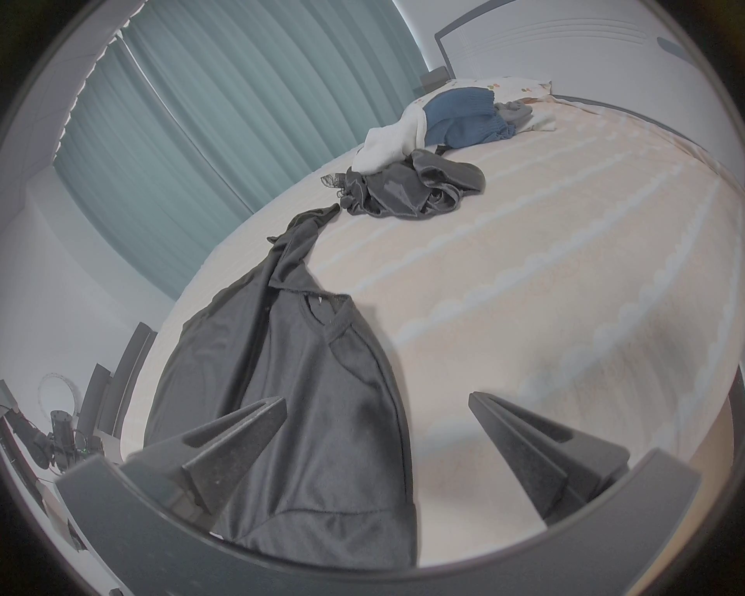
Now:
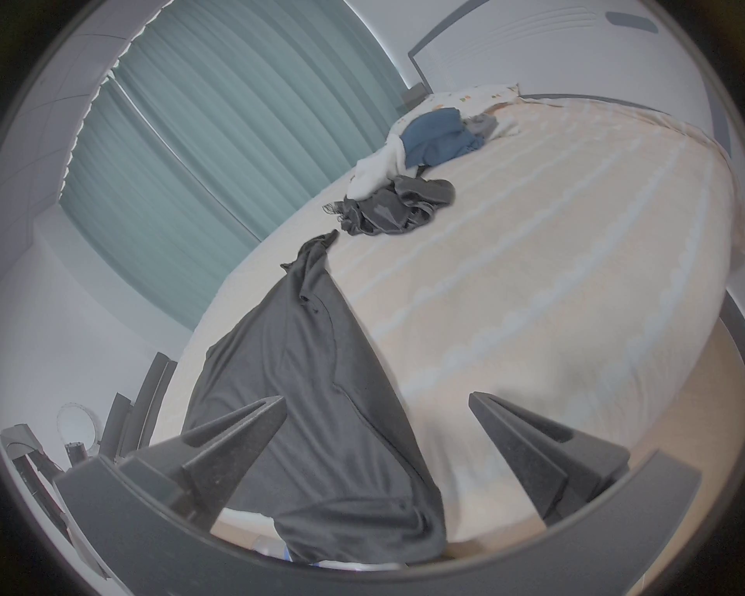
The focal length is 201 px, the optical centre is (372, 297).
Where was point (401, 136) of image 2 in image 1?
[424, 108]
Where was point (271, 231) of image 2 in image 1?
[265, 203]
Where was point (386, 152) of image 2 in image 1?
[405, 122]
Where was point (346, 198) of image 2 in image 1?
[350, 170]
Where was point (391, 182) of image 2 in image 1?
[407, 157]
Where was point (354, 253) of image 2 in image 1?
[353, 236]
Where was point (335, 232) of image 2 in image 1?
[337, 207]
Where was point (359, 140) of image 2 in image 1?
[370, 117]
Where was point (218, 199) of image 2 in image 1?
[213, 165]
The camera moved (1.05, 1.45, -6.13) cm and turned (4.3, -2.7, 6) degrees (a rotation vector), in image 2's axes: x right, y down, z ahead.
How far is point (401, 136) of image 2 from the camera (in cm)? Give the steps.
Same point in image 1: (424, 108)
Lens distortion: too large to triangulate
Estimated depth ≈ 35.3 cm
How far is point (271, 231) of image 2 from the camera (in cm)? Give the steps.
Same point in image 1: (265, 203)
Lens distortion: too large to triangulate
Estimated depth ≈ 156.5 cm
